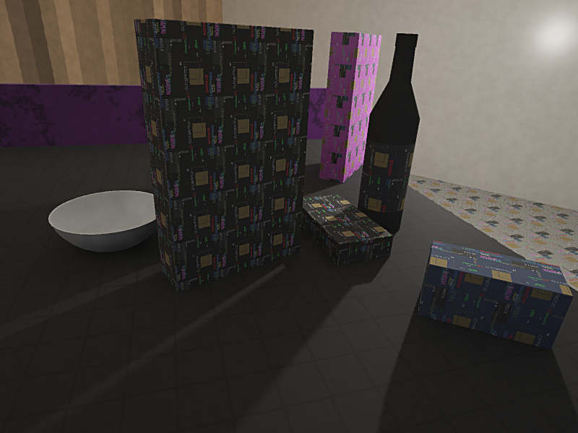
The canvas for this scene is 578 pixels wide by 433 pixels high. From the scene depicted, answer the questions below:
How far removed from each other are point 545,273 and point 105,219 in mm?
603

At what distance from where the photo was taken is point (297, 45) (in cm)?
43.8

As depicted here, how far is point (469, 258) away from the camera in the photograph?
434 millimetres

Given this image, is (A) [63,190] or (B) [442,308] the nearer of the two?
(B) [442,308]

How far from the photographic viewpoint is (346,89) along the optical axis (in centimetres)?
78.0

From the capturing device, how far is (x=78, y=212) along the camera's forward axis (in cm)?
58.6

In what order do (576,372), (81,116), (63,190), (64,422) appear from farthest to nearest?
(81,116) → (63,190) → (576,372) → (64,422)

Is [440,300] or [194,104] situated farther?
[440,300]

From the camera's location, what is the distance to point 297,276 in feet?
1.675

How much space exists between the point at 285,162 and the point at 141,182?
43.9 centimetres

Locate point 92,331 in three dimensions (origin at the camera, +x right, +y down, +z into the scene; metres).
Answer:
(-0.205, 0.120, 0.401)

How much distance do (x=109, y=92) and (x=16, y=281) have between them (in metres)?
0.687

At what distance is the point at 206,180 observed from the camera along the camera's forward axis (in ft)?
1.420

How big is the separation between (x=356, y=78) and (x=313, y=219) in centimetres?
35.2

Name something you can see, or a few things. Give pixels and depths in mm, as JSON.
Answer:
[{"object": "box", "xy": [348, 102], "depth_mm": 789}, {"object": "bottle", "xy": [391, 141], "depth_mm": 572}]

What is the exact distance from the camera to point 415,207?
0.748m

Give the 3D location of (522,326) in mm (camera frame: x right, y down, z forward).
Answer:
(247, 117, 407)

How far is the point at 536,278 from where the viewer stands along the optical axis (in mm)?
402
